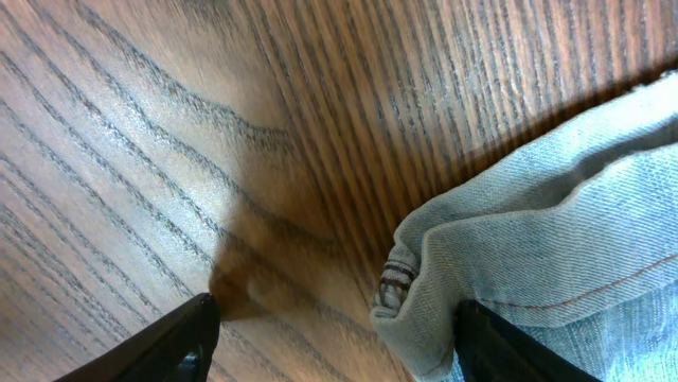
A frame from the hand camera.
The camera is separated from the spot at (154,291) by 95 millimetres.
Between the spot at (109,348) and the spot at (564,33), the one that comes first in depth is the spot at (564,33).
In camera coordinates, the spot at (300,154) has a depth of 82 millimetres.
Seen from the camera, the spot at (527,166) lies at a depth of 78 millimetres.
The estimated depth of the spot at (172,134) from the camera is 81 millimetres.
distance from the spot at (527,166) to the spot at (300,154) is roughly 52 millimetres
